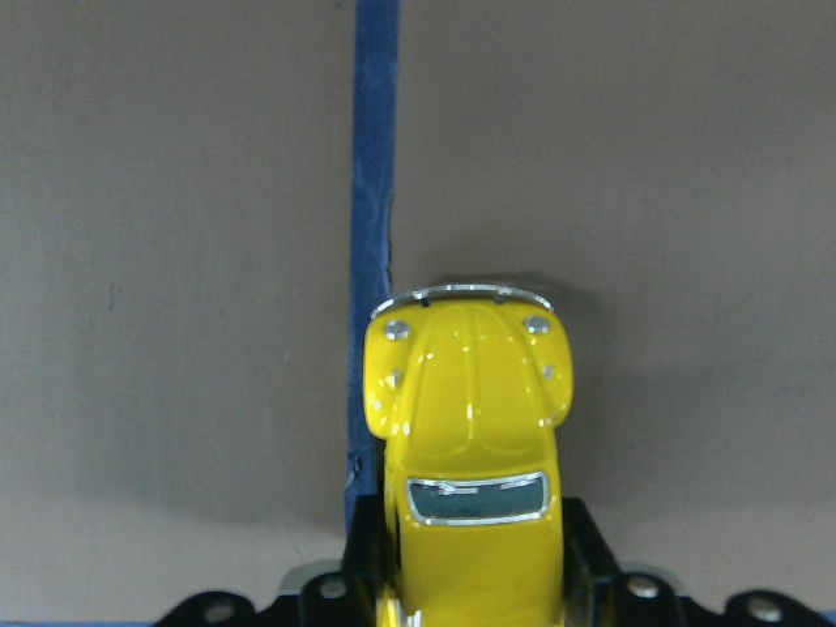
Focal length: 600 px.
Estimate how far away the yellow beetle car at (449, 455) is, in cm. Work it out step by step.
Physical span ≈ 3.6 cm
Edge pixels: (384, 455), (555, 455)
Apparent span = 555 - 384 = 171 px
Depth = focal length · physical span / apparent span = 600 · 3.6 / 171 = 12.6 cm
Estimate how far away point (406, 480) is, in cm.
12.6
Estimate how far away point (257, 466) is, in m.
0.16
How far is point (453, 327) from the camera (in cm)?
13.3
